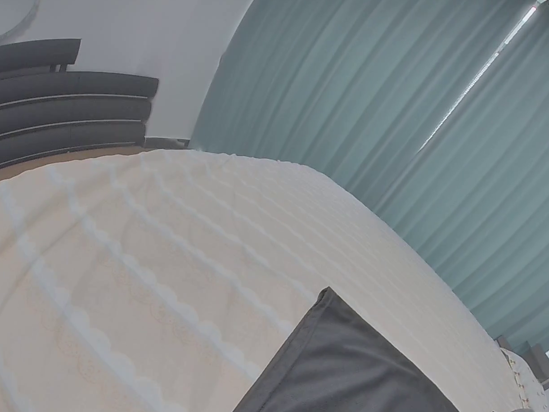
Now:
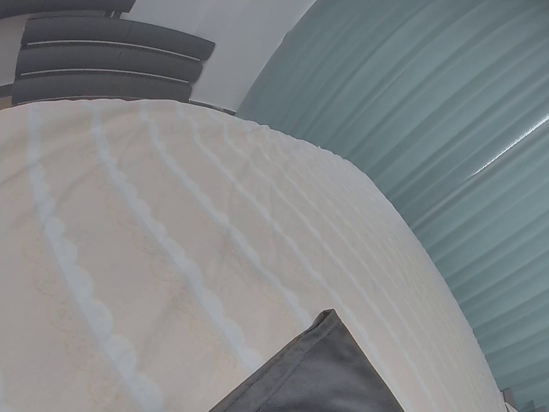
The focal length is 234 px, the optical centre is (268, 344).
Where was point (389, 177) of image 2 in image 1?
[344, 170]
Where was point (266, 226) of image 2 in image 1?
[265, 239]
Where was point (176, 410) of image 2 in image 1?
[253, 360]
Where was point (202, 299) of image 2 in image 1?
[244, 293]
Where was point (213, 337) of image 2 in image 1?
[259, 316]
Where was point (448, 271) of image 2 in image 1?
[417, 243]
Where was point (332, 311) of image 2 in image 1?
[328, 288]
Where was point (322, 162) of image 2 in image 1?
[286, 174]
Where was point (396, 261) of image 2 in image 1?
[367, 244]
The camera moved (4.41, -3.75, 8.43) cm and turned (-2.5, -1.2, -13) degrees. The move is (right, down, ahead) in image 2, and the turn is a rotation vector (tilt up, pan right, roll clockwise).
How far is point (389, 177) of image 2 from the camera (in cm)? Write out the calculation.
In image 1: (344, 170)
Lens distortion: too large to triangulate
Estimated depth ≈ 112.2 cm
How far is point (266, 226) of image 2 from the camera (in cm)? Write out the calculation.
In image 1: (265, 239)
Lens distortion: too large to triangulate
Estimated depth ≈ 26.4 cm
